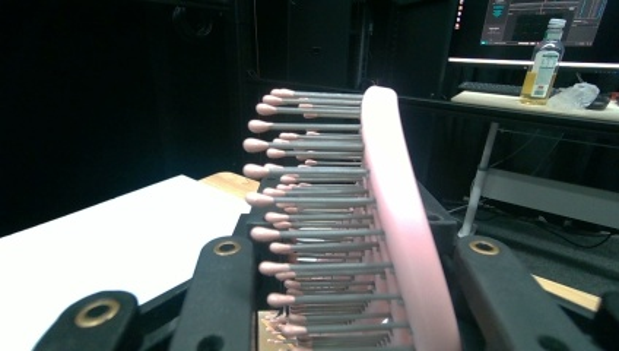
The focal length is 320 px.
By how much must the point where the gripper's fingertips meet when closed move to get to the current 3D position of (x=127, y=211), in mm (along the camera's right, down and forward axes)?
(-270, 45, 343)

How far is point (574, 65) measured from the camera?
1.172 meters

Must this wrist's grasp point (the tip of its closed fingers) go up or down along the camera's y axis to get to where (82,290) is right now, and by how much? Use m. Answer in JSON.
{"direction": "down", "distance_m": 0.108}

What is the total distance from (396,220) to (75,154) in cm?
123.0

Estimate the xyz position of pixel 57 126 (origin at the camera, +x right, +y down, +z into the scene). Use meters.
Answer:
(-0.763, -0.148, 0.956)

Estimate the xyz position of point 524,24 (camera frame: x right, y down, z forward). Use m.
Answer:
(0.829, -0.580, 1.209)

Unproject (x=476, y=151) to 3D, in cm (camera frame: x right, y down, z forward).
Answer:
(80.4, -11.5, 151.6)

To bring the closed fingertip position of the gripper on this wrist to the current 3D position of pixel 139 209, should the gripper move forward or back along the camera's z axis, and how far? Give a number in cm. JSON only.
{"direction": "forward", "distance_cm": 34.7}

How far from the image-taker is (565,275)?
133.7cm

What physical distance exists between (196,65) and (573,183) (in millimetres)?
1659

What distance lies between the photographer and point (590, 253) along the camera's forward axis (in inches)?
58.34

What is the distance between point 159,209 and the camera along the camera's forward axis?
46.3cm

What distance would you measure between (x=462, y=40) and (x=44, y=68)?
1.485 meters

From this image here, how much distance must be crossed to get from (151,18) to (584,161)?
177.5cm

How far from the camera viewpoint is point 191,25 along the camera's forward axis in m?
1.205

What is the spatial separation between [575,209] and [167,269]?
1.624 metres

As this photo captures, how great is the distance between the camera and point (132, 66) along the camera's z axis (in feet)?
3.576

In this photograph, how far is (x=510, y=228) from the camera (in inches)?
65.07

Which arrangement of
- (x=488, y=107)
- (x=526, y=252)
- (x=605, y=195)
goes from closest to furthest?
(x=488, y=107) → (x=605, y=195) → (x=526, y=252)

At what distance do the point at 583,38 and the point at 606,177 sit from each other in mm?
567

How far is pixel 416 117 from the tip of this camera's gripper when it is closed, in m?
1.607

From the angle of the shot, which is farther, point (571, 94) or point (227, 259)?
point (571, 94)

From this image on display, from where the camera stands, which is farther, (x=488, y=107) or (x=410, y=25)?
(x=410, y=25)

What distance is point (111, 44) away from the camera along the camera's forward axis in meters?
1.020

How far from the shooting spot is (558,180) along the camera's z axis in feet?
4.524

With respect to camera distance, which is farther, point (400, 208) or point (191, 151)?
point (191, 151)

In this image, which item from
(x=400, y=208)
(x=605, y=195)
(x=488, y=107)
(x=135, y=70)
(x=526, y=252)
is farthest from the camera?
(x=526, y=252)
